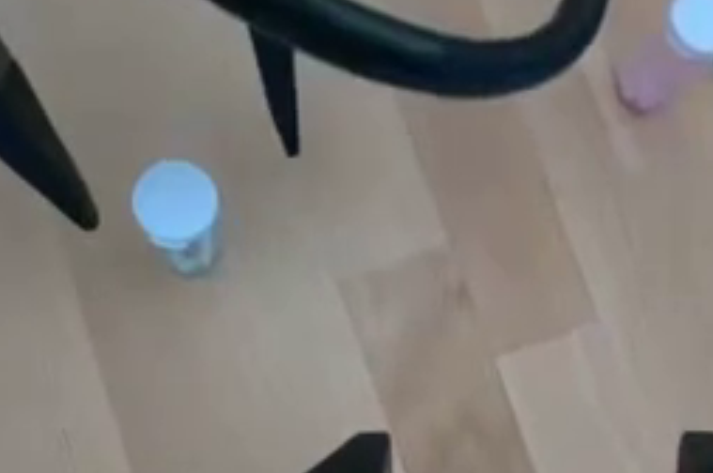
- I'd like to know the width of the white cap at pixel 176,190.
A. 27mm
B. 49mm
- A
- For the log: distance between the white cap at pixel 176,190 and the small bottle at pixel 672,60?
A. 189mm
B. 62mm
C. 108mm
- A
